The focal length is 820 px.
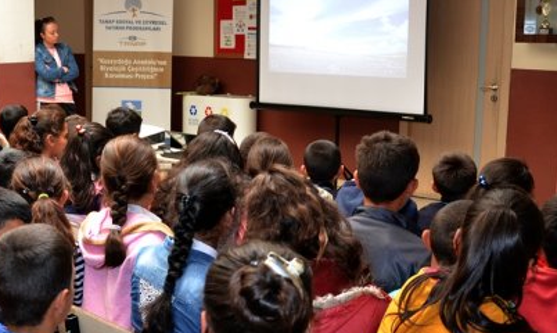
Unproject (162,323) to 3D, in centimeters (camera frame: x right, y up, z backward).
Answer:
(-31, -42, -215)

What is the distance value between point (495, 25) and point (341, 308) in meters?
5.56

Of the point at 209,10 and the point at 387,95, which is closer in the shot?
the point at 387,95

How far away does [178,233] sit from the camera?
220 cm

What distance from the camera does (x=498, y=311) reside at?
5.48 ft

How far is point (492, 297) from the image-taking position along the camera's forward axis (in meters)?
1.69

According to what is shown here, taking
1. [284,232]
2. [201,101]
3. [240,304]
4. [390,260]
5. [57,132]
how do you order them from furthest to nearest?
1. [201,101]
2. [57,132]
3. [390,260]
4. [284,232]
5. [240,304]

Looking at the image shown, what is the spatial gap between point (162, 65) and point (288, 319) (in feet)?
24.1

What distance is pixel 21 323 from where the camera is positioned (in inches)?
65.8

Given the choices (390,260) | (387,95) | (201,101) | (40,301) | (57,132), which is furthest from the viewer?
(201,101)

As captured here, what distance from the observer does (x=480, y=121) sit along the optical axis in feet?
23.4

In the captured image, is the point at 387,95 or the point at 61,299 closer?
the point at 61,299

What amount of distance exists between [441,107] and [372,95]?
615 mm

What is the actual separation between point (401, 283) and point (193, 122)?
6.25 m

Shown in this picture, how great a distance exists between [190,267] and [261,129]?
6.29 metres

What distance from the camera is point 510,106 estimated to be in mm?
6900

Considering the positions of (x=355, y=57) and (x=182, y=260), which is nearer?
(x=182, y=260)

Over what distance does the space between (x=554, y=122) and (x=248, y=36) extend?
3.20 metres

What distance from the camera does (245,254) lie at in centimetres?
149

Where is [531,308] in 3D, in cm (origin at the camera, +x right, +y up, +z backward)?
(65, -37, -222)

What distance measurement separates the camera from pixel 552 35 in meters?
6.46

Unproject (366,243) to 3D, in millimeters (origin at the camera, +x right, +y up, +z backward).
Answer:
(282, -250, -2702)

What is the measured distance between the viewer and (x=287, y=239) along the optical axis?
7.04 ft
